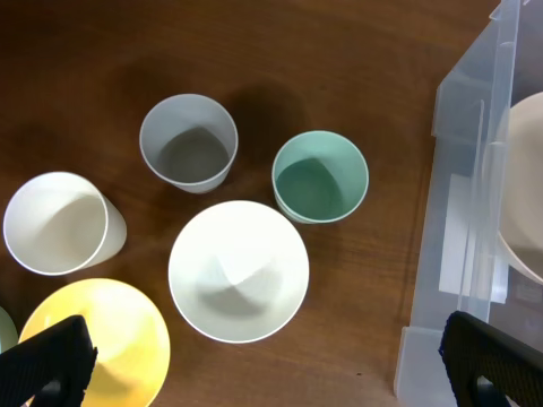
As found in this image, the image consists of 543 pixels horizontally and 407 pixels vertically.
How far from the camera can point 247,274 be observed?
358mm

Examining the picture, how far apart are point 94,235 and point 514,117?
434 mm

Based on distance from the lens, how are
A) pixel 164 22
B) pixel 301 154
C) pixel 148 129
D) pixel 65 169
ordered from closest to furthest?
pixel 148 129 → pixel 301 154 → pixel 65 169 → pixel 164 22

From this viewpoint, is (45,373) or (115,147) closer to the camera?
(45,373)

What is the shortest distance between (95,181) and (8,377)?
331 mm

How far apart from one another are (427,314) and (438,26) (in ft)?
1.084

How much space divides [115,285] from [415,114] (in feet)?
1.149

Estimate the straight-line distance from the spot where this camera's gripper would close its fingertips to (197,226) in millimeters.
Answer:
240

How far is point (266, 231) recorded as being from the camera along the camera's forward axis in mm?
349

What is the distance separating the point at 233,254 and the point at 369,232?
140mm

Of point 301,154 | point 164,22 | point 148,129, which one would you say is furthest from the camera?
point 164,22

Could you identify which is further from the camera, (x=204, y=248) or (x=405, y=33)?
(x=405, y=33)

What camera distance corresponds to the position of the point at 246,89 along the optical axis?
15.64 inches

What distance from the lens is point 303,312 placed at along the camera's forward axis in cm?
35.7

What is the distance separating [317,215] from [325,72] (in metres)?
0.162

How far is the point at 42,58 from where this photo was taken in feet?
1.269

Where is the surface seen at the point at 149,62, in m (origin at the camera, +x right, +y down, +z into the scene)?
(-0.131, -0.152, 0.395)

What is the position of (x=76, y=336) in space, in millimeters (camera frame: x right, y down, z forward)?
(-47, 32, 88)

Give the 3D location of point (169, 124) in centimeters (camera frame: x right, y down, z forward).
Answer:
(-9.1, -7.0, 32.7)

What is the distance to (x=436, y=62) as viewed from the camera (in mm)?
422

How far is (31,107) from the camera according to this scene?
0.376 m

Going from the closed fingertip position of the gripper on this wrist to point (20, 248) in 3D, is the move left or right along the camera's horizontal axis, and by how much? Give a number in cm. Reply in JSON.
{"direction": "left", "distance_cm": 19.2}

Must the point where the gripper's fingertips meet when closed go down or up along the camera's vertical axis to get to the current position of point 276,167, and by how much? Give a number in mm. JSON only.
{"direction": "up", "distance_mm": 63}

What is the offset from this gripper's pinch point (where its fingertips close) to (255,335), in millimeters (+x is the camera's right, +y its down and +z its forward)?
(-13, 78, 217)

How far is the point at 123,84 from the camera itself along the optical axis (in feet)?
1.273

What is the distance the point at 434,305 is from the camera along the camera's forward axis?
0.367 metres

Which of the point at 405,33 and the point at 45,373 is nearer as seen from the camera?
the point at 45,373
